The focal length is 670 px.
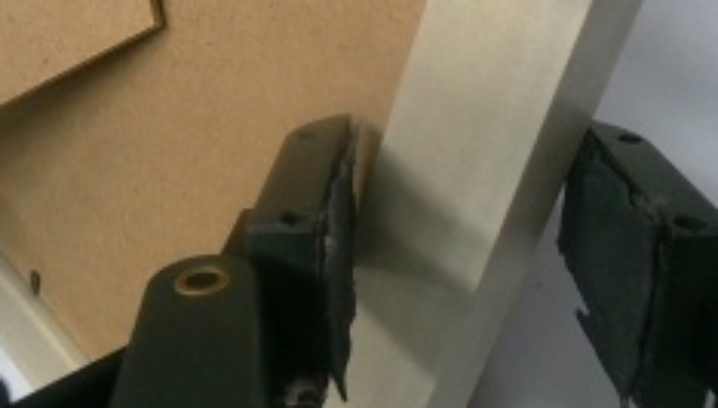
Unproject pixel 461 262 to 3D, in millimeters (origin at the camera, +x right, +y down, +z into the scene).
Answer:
(14, 8, 90)

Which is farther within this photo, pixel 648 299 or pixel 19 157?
pixel 19 157

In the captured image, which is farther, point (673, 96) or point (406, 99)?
point (673, 96)

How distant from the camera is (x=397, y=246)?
0.314ft

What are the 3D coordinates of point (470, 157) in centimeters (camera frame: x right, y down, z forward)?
(1.5, -0.6, 8.6)

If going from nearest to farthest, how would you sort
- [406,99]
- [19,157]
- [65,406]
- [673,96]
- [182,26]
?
[65,406] → [406,99] → [182,26] → [673,96] → [19,157]

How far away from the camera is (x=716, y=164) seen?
0.16 meters

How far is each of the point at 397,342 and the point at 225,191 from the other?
0.07 metres

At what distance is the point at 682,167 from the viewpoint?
0.17m

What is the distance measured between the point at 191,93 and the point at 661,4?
0.443ft

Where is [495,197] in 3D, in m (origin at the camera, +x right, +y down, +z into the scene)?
(0.017, -0.001, 0.085)

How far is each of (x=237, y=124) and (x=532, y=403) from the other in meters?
0.09

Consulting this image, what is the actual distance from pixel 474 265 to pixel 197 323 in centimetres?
3.9

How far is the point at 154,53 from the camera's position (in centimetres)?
16.4

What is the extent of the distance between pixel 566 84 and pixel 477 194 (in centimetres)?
1.8

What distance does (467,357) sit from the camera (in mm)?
98

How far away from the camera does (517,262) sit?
93mm

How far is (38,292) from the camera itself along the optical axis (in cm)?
21.9

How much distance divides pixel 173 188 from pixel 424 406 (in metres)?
0.09

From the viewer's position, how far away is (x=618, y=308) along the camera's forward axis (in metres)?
0.08

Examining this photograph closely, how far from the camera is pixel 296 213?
75 mm

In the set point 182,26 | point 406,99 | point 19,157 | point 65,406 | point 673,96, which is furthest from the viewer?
point 19,157
